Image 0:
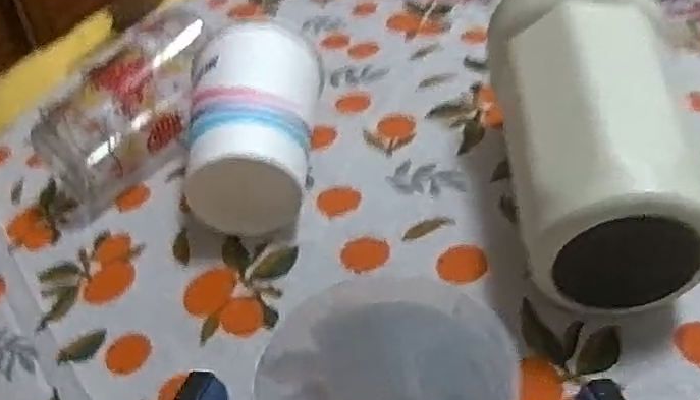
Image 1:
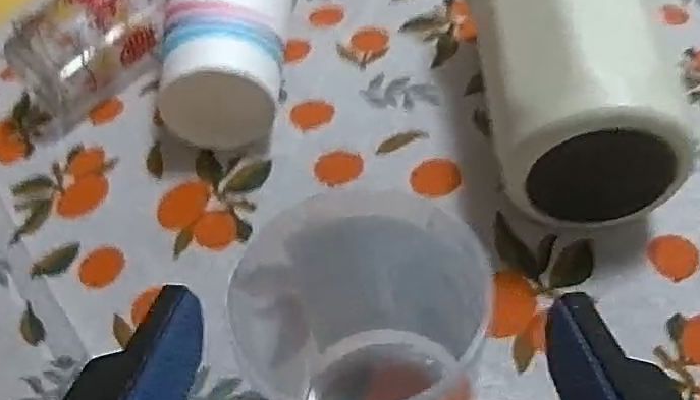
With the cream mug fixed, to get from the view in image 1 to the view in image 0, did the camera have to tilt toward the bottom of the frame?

no

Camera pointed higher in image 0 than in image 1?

yes

